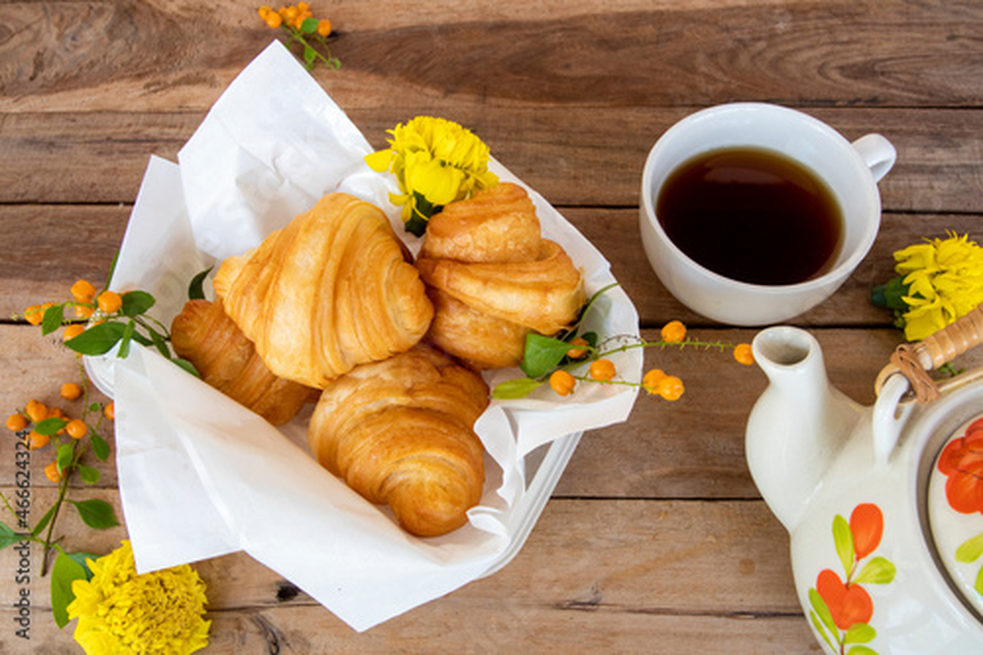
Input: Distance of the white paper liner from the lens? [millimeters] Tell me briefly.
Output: Roughly 417 mm.
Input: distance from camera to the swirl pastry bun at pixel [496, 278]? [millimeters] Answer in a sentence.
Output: I'd say 424 mm.
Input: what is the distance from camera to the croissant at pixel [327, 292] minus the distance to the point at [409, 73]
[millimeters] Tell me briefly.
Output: Approximately -141 mm.
